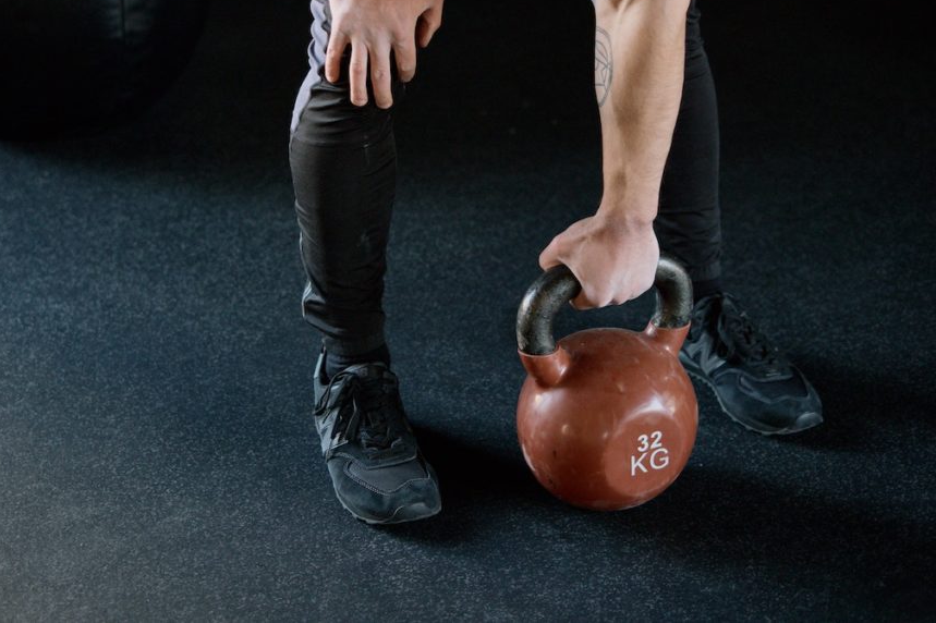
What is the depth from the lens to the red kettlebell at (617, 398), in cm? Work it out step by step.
Edges: (567, 267), (569, 504)
Actual size across the line of sight ≈ 25.8 cm
Size in pixels = √((569 − 567)² + (504 − 267)²) = 237 px
Focal length ≈ 1180 px
Distance = focal length × actual size ÷ size in pixels = 1180 × 25.8 ÷ 237 = 128.5 cm
